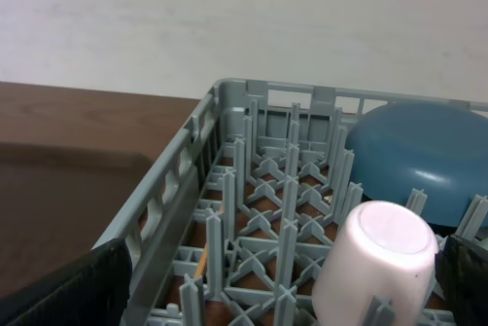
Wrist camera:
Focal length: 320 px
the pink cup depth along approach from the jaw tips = 2.6 inches
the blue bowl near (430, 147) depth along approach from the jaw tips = 8.4 inches
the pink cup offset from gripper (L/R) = Right by 2.2 inches
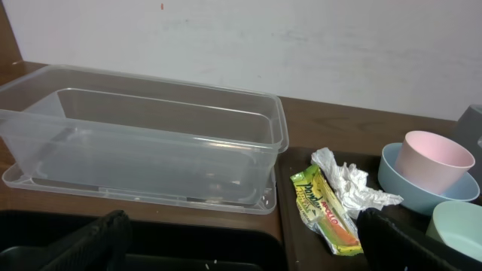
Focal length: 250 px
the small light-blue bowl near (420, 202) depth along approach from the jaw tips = 6.8 inches
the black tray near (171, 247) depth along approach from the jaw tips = 3.7 inches
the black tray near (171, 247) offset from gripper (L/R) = Left by 2.7 inches
